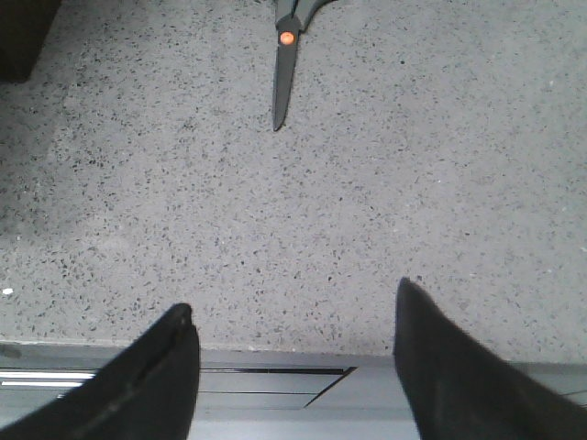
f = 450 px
(1) What distance separates the spot at pixel (21,261) from the camera?
(A) 0.08 meters
(B) 0.12 meters
(C) 0.17 meters
(D) 0.25 meters
Solution: (D) 0.25 meters
(2) Depth reading at the spot at pixel (158,266)?
(A) 0.14 meters
(B) 0.26 meters
(C) 0.07 meters
(D) 0.04 meters
Solution: (B) 0.26 meters
(3) Between the spot at pixel (142,261) and the spot at pixel (414,308), what's closest to the camera?
(A) the spot at pixel (414,308)
(B) the spot at pixel (142,261)
Solution: (A) the spot at pixel (414,308)
(4) Figure out whether the spot at pixel (119,75) or the spot at pixel (167,379) is nearer the camera.
(A) the spot at pixel (167,379)
(B) the spot at pixel (119,75)
Solution: (A) the spot at pixel (167,379)
(5) What is the distance between the camera and the spot at pixel (462,176)?
(A) 1.13 meters
(B) 0.58 meters
(C) 0.30 meters
Solution: (C) 0.30 meters
